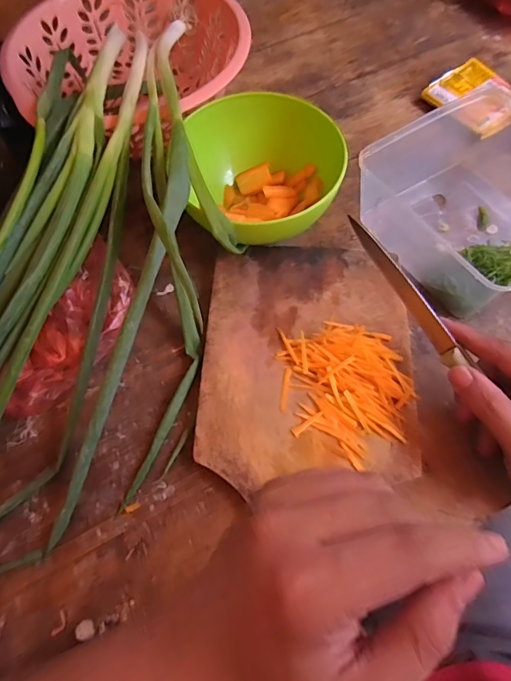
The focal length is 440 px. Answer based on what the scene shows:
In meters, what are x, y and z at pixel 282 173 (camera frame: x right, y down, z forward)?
(0.026, -0.168, 0.431)

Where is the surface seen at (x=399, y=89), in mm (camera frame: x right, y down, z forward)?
(172, -301, 509)

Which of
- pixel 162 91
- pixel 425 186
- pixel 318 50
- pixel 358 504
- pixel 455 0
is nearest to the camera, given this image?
pixel 358 504

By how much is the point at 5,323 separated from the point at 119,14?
1.317ft

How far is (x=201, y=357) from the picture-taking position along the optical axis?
0.36m

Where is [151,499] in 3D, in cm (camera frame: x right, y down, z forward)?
(-7.5, 11.3, 33.0)

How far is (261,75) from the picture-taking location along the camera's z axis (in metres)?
0.52

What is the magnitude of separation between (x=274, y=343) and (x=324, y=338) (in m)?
0.04

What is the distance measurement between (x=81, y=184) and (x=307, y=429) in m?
0.26

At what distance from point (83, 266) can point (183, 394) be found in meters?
0.13

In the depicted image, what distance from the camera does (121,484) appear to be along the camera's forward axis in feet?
1.10

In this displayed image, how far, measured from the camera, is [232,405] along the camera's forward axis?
0.34 m

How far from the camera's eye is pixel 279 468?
32.4cm

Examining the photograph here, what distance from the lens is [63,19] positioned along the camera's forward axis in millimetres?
454

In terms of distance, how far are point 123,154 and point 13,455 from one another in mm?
253

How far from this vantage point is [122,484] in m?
0.34

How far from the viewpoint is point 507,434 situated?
281 mm

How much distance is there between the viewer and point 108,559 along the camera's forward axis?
31.5 centimetres

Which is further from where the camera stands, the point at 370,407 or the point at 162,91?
the point at 162,91

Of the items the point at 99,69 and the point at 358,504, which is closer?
the point at 358,504

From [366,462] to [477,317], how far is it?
0.17 metres

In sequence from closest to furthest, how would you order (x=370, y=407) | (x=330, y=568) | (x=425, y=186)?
(x=330, y=568) → (x=370, y=407) → (x=425, y=186)

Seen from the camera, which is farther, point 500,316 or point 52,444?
point 500,316
